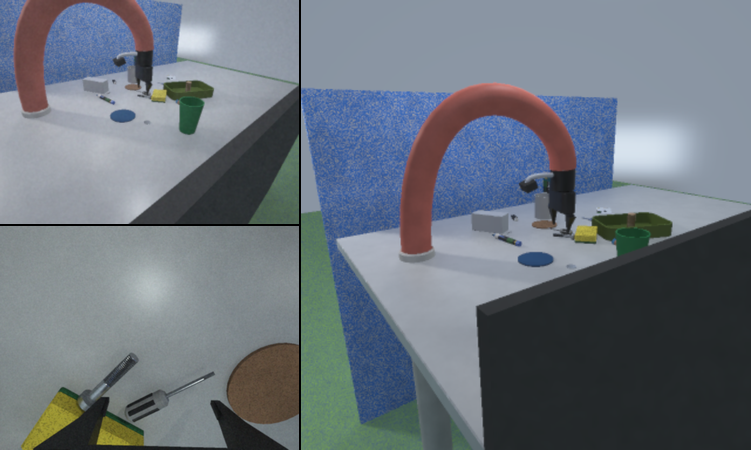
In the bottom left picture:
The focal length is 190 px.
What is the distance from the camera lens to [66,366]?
16.7 cm

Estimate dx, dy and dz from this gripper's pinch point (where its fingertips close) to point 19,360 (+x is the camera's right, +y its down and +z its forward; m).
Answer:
(-0.121, -0.032, 0.005)

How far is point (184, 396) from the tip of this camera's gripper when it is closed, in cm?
3.2

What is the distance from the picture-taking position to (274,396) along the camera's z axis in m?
0.18

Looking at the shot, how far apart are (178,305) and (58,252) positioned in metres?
0.10

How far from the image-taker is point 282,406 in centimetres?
18.0

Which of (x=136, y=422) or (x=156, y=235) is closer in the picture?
(x=156, y=235)

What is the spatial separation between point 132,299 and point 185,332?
0.05m

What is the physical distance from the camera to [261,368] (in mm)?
166

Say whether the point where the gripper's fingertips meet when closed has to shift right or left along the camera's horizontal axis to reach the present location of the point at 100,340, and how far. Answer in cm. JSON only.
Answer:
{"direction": "left", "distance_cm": 4.9}

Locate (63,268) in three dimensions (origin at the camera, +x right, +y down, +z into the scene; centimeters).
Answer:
(-6.2, -5.0, 13.8)

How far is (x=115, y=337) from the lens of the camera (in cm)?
15.8

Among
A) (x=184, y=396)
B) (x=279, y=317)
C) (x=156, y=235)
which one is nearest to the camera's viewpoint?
(x=156, y=235)

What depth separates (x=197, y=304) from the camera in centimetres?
14.9

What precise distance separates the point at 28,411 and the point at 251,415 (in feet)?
0.70

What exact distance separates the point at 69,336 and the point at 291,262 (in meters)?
0.18

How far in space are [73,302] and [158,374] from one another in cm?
9.2

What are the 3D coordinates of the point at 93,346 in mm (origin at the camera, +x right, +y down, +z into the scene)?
(-47, 7, 160)

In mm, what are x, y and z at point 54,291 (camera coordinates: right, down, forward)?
(-71, -35, 144)

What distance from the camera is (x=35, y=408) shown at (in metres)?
0.18

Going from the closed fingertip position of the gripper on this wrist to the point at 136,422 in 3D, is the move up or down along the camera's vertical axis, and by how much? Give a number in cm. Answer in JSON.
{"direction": "down", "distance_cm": 3.2}

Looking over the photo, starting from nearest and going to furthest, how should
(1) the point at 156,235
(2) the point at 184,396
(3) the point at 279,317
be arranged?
(1) the point at 156,235 → (3) the point at 279,317 → (2) the point at 184,396

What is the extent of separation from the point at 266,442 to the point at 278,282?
0.11 m

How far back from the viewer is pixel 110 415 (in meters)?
0.18

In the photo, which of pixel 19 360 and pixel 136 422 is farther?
pixel 136 422

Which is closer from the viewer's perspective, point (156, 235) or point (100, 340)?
point (156, 235)

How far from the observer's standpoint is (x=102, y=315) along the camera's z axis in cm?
15.1
